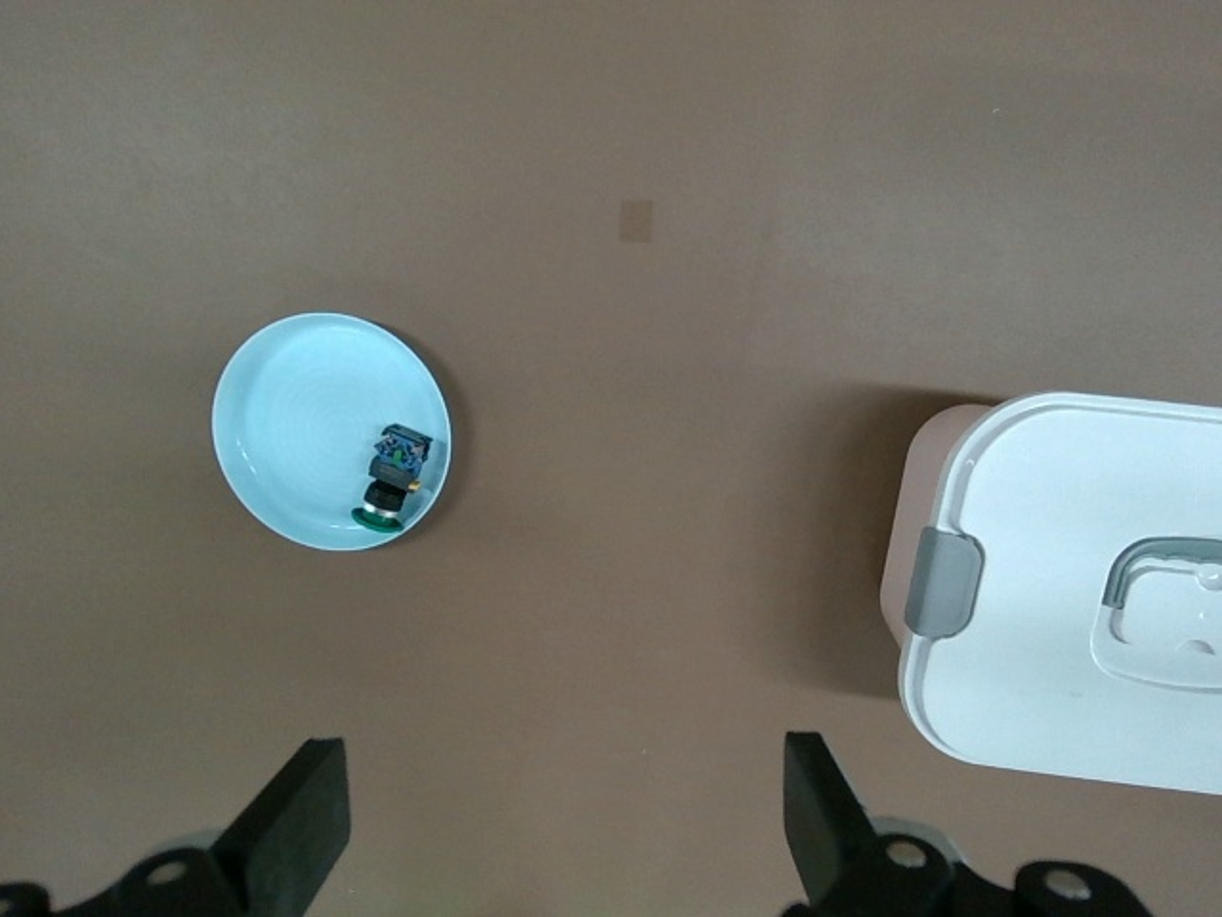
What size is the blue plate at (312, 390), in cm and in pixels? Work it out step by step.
Real span ≈ 18.4 cm
Opposite edges: (212, 431), (449, 431)
Span in pixels = 449 - 212 = 237 px
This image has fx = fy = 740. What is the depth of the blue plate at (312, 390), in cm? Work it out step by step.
Depth = focal length * real span / span in pixels = 740 * 18.4 / 237 = 57.5 cm
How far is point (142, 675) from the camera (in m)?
0.633
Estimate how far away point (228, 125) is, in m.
0.532
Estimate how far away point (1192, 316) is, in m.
0.542
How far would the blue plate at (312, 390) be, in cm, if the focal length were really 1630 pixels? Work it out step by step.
Depth = focal length * real span / span in pixels = 1630 * 18.4 / 237 = 126.5 cm
